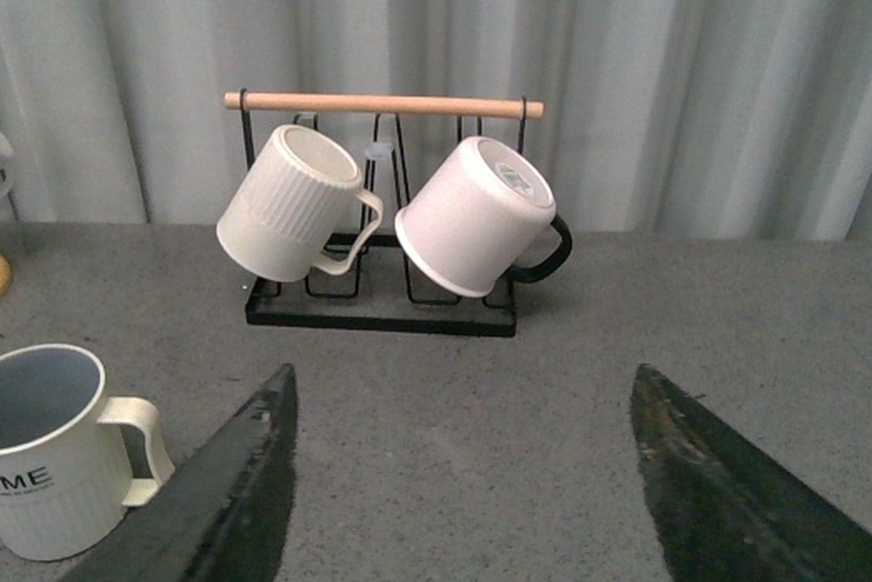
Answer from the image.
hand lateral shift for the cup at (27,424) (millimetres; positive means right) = -224
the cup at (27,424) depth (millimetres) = 382
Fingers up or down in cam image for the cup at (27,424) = down
